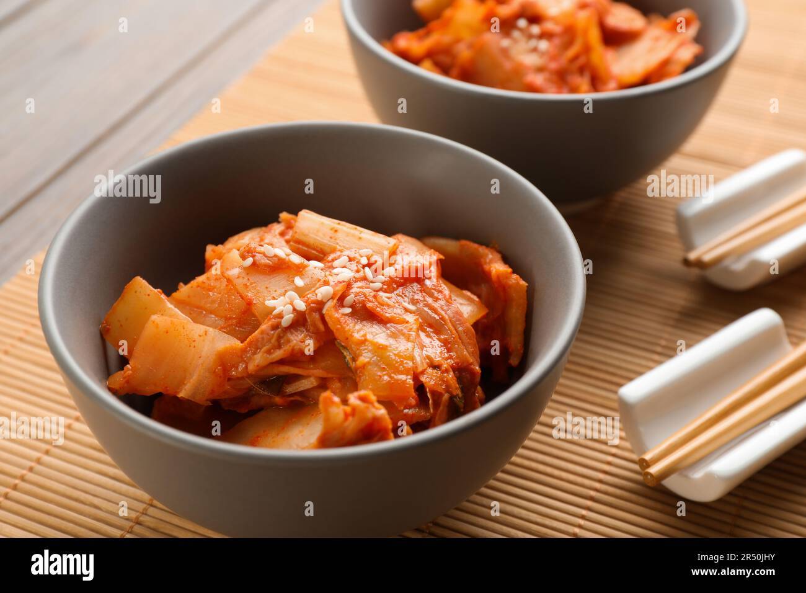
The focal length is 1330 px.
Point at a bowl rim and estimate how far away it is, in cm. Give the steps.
Pixel: (304, 456)
Opposite edges: (46, 330), (582, 306)
Size in pixels = sqrt((582 - 46)^2 + (330 - 306)^2) = 537 px
Real size ≈ 12.3 cm
Distance = focal length * real size / size in pixels = 1330 * 12.3 / 537 = 30.5 cm
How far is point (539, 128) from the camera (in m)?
0.40
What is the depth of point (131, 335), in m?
0.34
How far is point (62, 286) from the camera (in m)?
0.33
